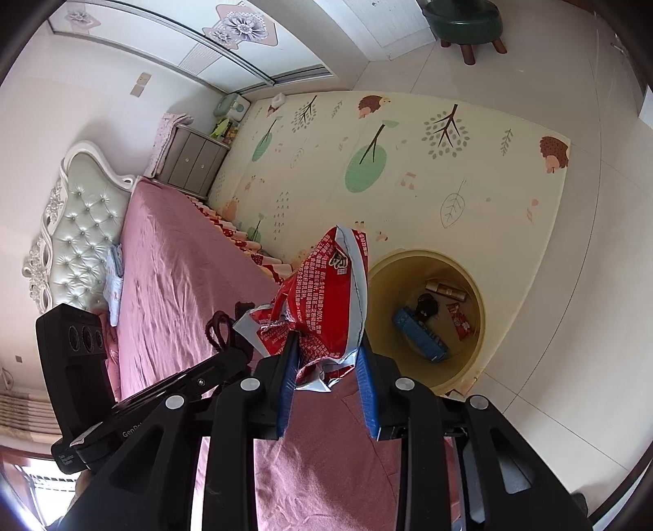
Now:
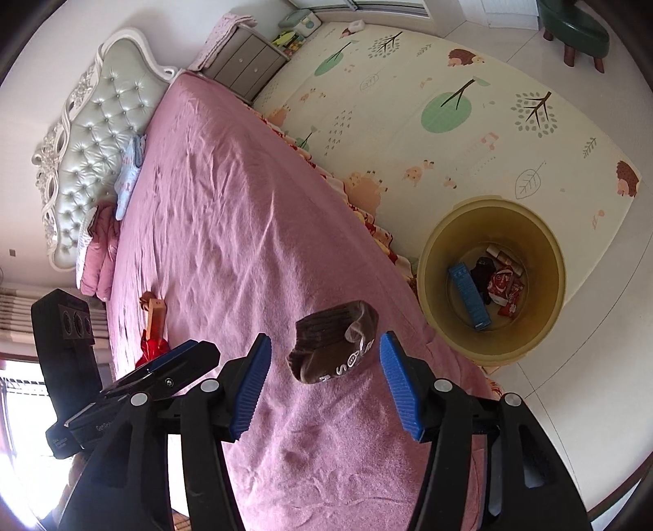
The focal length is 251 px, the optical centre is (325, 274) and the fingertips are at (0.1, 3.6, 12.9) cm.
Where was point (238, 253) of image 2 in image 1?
[201, 356]
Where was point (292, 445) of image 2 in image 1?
[258, 483]
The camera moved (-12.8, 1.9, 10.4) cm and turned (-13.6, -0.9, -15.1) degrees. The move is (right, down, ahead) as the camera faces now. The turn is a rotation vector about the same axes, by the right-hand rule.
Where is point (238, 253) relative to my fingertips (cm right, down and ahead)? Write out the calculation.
In image 1: (201, 356)
Lens distortion: too large to triangulate
Depth by eye ≈ 33.0 cm
Right of the camera ≈ -11.8 cm
Down from the camera ≈ -2.9 cm
Offset = (right, down, depth) − fingertips = (-11.8, -2.9, 33.0) − (0.1, 3.6, 12.9) = (-11.9, -6.5, 20.1) cm
If I closed now, would that point be between the fingertips? no
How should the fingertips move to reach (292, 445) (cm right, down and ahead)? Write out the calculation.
In image 1: (258, 483)
Lens distortion: too large to triangulate
Depth by eye ≈ 22.8 cm
Right of the camera ≈ -3.6 cm
Down from the camera ≈ 18.7 cm
Offset = (right, down, depth) − fingertips = (-3.6, 18.7, 22.8) − (0.1, 3.6, 12.9) = (-3.7, 15.1, 9.9) cm
If I closed now, would that point be between the fingertips? no
